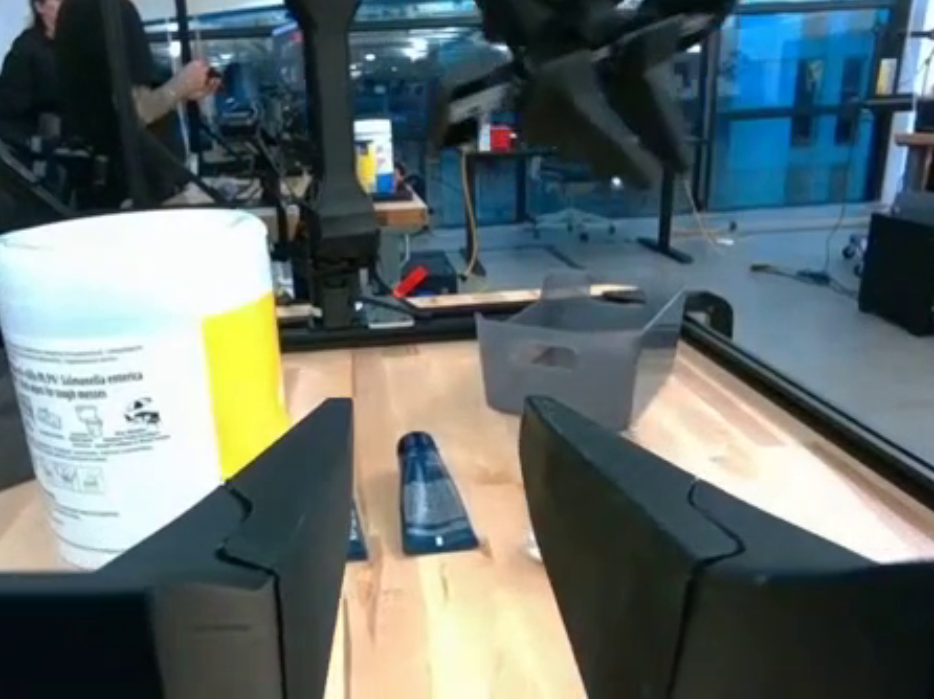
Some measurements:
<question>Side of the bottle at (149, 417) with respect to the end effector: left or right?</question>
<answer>Left.</answer>
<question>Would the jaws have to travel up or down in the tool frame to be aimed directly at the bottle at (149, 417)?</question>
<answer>Down.</answer>
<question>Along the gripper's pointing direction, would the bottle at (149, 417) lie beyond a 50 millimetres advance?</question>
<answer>Yes.</answer>
